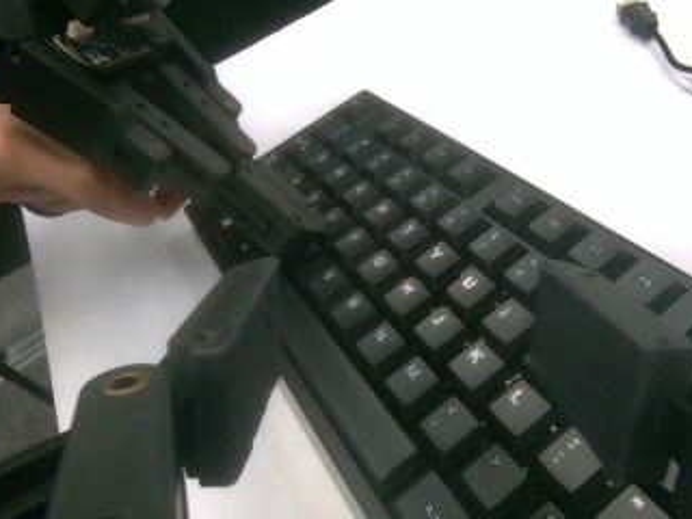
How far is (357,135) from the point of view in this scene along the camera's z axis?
9.90 inches

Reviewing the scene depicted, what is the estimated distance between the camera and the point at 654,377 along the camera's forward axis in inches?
2.58

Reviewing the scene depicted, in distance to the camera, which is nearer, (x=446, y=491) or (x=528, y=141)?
(x=446, y=491)

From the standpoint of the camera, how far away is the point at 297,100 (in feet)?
1.092

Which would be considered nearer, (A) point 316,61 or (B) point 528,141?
(B) point 528,141

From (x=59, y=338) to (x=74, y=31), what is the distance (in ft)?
0.498

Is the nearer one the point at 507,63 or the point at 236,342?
the point at 236,342

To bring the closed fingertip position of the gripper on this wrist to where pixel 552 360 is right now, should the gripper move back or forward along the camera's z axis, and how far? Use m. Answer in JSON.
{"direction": "back", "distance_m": 0.022}

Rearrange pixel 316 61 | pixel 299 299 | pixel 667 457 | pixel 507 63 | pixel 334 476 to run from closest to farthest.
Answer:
pixel 667 457 → pixel 334 476 → pixel 299 299 → pixel 507 63 → pixel 316 61

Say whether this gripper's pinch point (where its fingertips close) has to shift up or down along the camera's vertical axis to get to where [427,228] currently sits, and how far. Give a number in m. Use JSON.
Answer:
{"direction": "up", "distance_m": 0.020}

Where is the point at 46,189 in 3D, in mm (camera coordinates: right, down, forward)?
(-121, -29, 194)

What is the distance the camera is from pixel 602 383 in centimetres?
7.5

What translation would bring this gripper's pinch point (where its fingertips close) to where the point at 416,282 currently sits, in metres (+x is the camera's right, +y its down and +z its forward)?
(0.013, 0.002, 0.066)

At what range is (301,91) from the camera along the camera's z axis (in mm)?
341

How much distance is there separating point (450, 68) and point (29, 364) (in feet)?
4.152

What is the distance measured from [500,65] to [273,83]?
168mm

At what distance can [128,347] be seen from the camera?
0.749 feet

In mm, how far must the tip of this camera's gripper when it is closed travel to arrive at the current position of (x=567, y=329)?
39

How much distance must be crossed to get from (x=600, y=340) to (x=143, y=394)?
0.070 m

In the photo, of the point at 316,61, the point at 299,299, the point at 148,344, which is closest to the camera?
the point at 299,299

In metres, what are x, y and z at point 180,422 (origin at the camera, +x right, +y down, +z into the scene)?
(-0.024, 0.024, 0.070)

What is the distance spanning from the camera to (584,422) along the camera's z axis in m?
0.080

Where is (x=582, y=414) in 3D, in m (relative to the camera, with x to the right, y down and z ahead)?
(0.041, 0.027, 0.080)

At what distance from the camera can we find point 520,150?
23.8cm

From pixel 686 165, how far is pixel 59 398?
0.994ft

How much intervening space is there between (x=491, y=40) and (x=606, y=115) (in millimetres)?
114

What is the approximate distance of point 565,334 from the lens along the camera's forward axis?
3.37 inches
